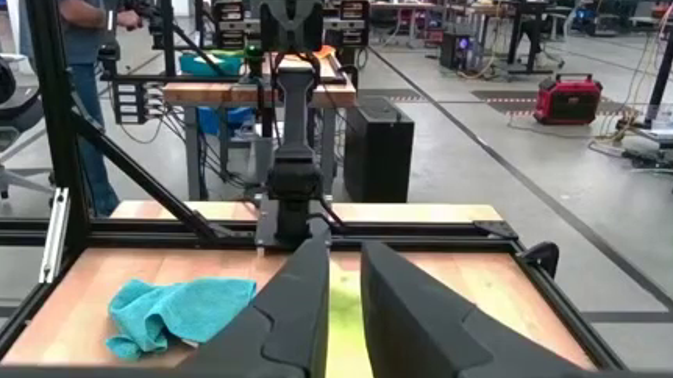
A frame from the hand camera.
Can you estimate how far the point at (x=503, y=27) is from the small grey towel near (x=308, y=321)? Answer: I don't see a small grey towel.
Depth reading at the point at (x=534, y=58)? Answer: Maybe 18.1ft.
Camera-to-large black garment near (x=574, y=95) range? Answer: I don't see the large black garment anywhere in the frame.
From the camera, how far is the point at (x=517, y=341)? Answer: It's roughly 0.2ft from the lens.
Is there a teal towel in this image? Answer: yes
